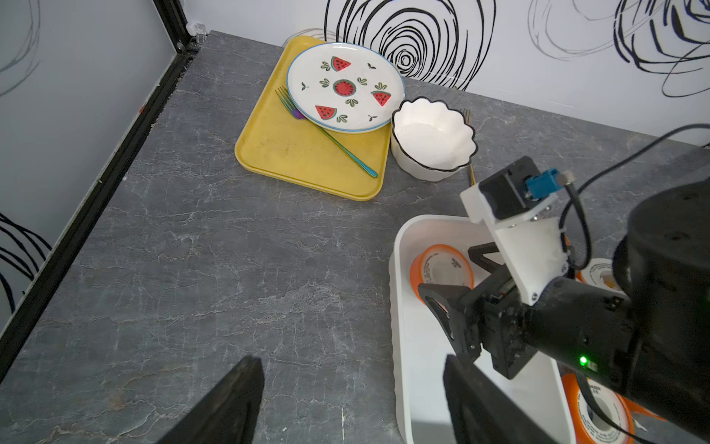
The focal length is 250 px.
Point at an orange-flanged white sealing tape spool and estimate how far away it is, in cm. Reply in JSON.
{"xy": [440, 265], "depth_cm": 30.4}
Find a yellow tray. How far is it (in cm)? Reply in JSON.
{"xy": [282, 148], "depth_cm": 38.4}
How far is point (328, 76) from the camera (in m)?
0.451
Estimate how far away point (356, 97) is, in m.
0.439
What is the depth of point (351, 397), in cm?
27.1
